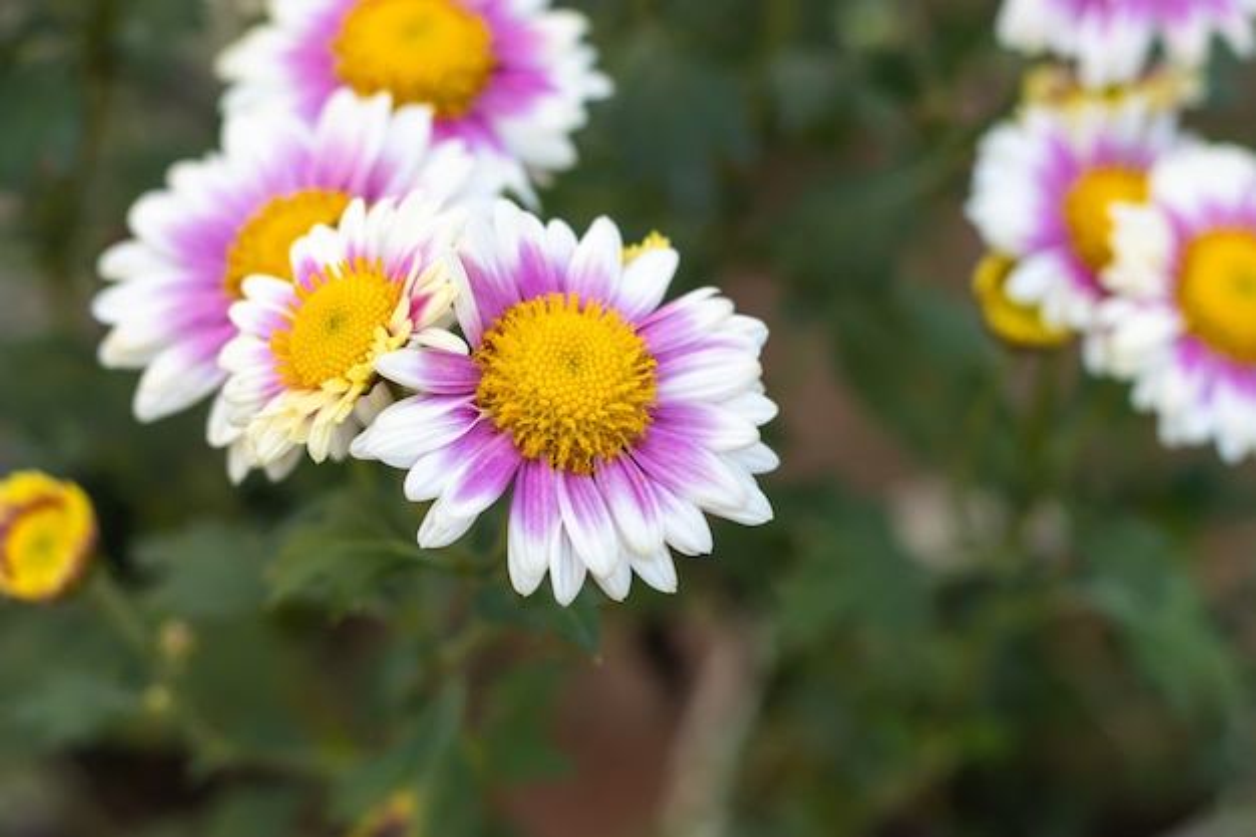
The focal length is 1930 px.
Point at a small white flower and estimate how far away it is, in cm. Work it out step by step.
Pixel: (336, 328)
Endpoints: (249, 462), (434, 203)
Size in pixels = √((434 − 249)² + (462 − 203)²) = 318 px
True size ≈ 3.5 cm
Distance from the camera = focal length × true size / size in pixels = 1930 × 3.5 / 318 = 21.2 cm
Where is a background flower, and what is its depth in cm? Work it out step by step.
Pixel: (249, 235)
Endpoints: (105, 364), (390, 107)
Size in pixels = √((390 − 105)² + (364 − 107)²) = 384 px
True size ≈ 4.8 cm
Distance from the camera = focal length × true size / size in pixels = 1930 × 4.8 / 384 = 24.1 cm
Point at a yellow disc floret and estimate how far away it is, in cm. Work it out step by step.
Pixel: (566, 380)
Endpoints: (492, 326), (641, 436)
Size in pixels = √((641 − 492)² + (436 − 326)²) = 185 px
True size ≈ 2.0 cm
Distance from the camera = focal length × true size / size in pixels = 1930 × 2.0 / 185 = 20.9 cm
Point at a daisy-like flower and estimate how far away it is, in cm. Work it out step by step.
Pixel: (578, 408)
Endpoints: (398, 352), (767, 500)
Size in pixels = √((767 − 398)² + (500 − 352)²) = 398 px
True size ≈ 4.4 cm
Distance from the camera = focal length × true size / size in pixels = 1930 × 4.4 / 398 = 21.3 cm
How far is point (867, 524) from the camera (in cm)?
34.4
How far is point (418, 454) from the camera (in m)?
0.207
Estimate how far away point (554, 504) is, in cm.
21.0
